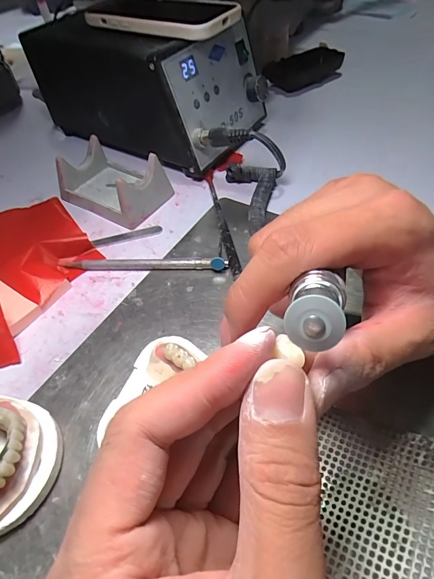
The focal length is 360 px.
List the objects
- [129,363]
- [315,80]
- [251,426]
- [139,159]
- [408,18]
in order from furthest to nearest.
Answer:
[408,18] → [315,80] → [139,159] → [129,363] → [251,426]

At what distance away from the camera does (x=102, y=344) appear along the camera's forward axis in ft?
0.823

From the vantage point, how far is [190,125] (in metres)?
0.337

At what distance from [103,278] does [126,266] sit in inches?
0.84

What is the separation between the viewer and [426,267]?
128mm

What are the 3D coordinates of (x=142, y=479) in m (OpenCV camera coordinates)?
(-0.018, 0.046, 0.087)

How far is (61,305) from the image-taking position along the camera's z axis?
278mm

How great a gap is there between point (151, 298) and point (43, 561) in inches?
6.50

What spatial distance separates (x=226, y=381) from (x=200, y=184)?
0.999 feet

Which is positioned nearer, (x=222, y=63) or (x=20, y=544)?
(x=20, y=544)

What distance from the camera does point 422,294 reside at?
13.2 cm

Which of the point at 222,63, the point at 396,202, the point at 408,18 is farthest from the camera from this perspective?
the point at 408,18

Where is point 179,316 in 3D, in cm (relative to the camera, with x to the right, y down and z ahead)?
(-2.7, 2.0, 26.0)

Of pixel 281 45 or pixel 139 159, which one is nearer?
pixel 139 159

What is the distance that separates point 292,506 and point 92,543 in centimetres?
4.6

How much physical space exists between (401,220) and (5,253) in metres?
0.318

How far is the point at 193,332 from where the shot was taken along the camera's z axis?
251 millimetres

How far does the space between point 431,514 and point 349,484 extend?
0.115ft

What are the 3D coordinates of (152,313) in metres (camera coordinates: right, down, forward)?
(-0.048, 0.018, 0.265)

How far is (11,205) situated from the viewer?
1.194 ft

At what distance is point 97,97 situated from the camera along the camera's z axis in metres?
0.375

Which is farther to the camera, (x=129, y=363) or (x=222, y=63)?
(x=222, y=63)

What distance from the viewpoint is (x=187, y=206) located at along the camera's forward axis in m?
0.344
